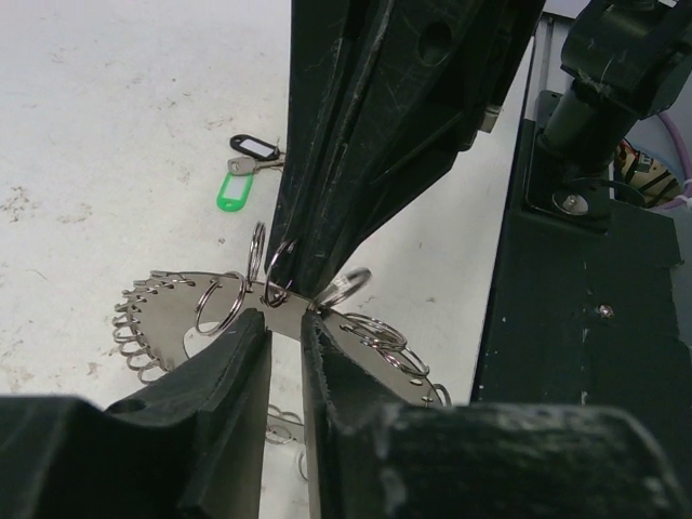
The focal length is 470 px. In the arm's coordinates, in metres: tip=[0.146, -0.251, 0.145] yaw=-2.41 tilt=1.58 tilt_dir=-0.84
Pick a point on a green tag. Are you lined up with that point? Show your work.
Green tag: pixel (235, 188)
Going straight down, the gripper lands at: (281, 321)
Error right in the picture ≈ -0.036 m
Error up in the picture ≈ 0.208 m
Picture right, in the arm's axes = (cos(yaw), sin(yaw)) = (cos(-2.41), sin(-2.41)) = (-0.744, -0.668)
Picture up, in the arm's axes = (-sin(yaw), cos(yaw)) = (0.668, -0.744)
Move = error right * picture right + error up * picture up = -0.036 * (-0.744, -0.668) + 0.208 * (0.668, -0.744) = (0.166, -0.131) m
New position = tip + move = (0.146, -0.251) + (0.166, -0.131) = (0.312, -0.382) m
Length of the move = sqrt(0.166^2 + (-0.131)^2) = 0.211 m
Lined up (within 0.02 m)? 0.211 >= 0.02, so no
